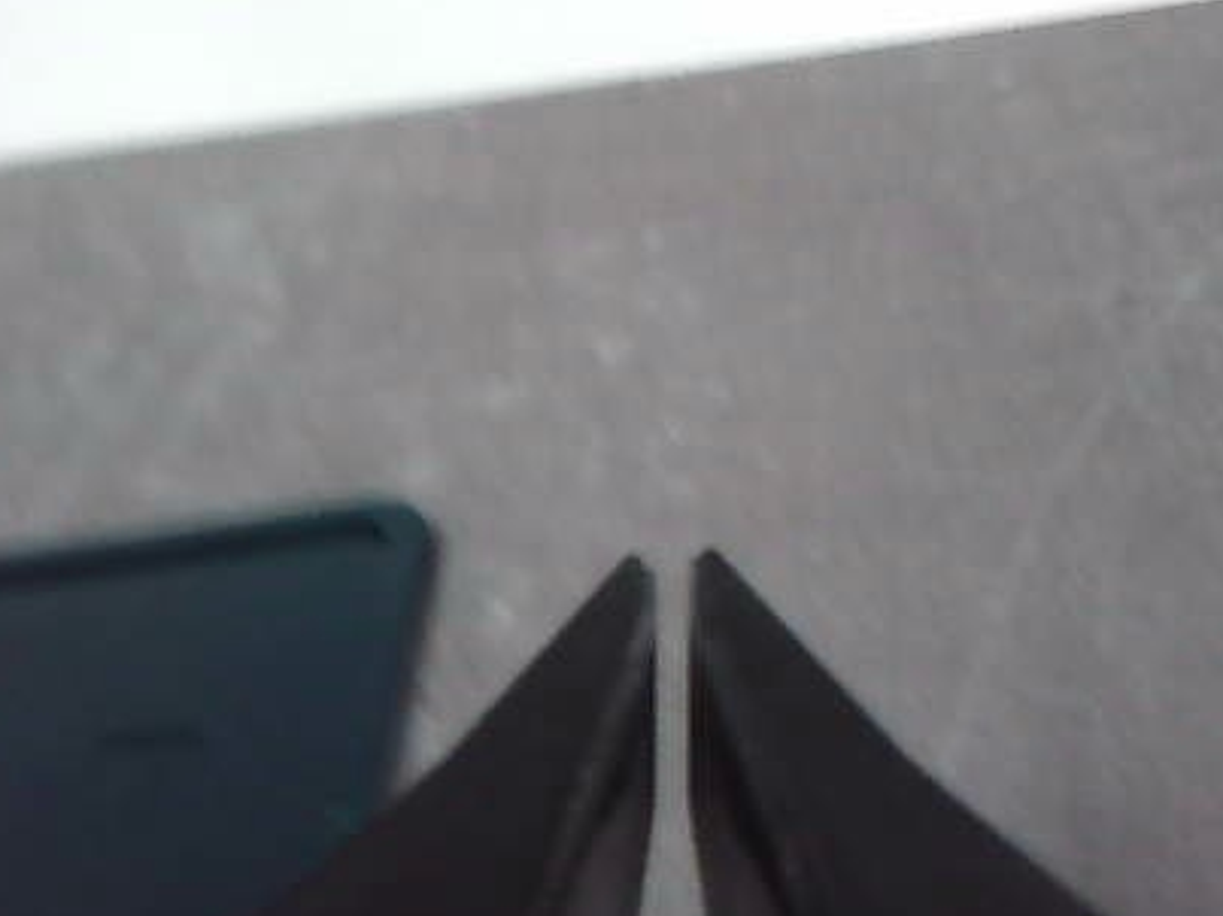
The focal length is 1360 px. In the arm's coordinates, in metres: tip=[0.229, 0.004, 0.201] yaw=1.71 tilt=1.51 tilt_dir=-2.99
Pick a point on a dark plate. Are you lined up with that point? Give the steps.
Dark plate: pixel (68, 714)
Where the gripper would land if lowered vertically: below the image
Error right in the image ≈ -0.199 m
Error up in the image ≈ 0.192 m
Image right, in the arm's axes = (cos(yaw), sin(yaw)) = (cos(1.71), sin(1.71)) = (-0.139, 0.990)
Image up, in the arm's axes = (-sin(yaw), cos(yaw)) = (-0.990, -0.139)
Move = error right × image right + error up × image up = -0.199 × (-0.139, 0.990) + 0.192 × (-0.990, -0.139) = (-0.162, -0.224) m
Goal = tip + move = (0.229, 0.004) + (-0.162, -0.224) = (0.067, -0.220) m
Length of the move = √((-0.162)² + (-0.224)²) = 0.276 m
Lined up (within 0.02 m)? 0.276 ≥ 0.02, so no
